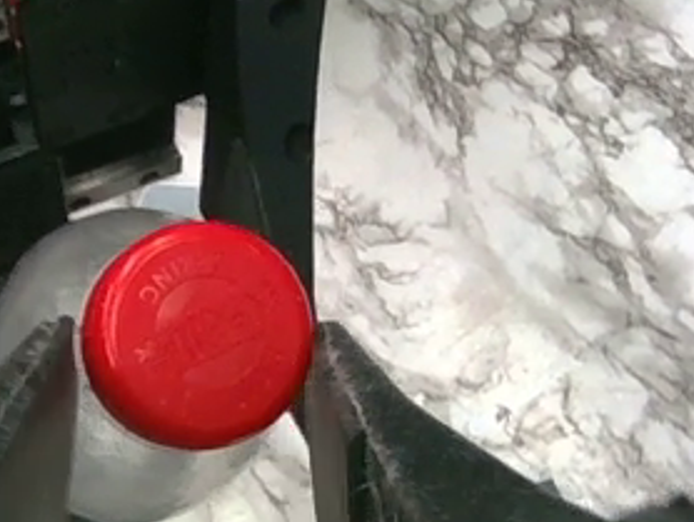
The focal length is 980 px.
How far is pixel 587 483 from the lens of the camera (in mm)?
510

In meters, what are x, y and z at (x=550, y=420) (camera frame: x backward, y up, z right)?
(-0.528, -0.082, 0.104)

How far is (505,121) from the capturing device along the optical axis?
612mm

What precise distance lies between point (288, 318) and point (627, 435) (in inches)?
16.00

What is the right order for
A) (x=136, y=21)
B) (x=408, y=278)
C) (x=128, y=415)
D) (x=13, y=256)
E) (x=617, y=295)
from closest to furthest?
1. (x=128, y=415)
2. (x=136, y=21)
3. (x=13, y=256)
4. (x=617, y=295)
5. (x=408, y=278)

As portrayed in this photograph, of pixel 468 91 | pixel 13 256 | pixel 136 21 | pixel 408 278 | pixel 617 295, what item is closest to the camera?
pixel 136 21

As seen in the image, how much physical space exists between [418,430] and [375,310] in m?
0.481

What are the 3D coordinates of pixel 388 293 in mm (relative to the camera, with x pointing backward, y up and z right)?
(-584, -18, 23)

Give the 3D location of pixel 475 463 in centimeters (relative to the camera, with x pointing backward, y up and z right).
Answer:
(-9.2, -1.8, 1.1)

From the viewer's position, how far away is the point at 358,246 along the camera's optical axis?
1.976 ft

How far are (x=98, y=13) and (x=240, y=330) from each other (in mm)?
78

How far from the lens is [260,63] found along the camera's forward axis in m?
0.194

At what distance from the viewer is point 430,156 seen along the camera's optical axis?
0.615 metres

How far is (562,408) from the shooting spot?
0.529 meters

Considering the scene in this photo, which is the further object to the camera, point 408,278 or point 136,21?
point 408,278

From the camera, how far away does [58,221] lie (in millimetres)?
233

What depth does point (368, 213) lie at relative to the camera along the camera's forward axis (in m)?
0.610

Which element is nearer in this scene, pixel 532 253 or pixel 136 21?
pixel 136 21

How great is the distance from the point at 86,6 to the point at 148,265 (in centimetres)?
6.5

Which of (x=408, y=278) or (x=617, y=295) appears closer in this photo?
(x=617, y=295)

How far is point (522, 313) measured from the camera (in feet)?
1.827

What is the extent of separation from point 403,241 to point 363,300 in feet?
0.145

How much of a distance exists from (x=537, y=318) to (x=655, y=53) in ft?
0.599
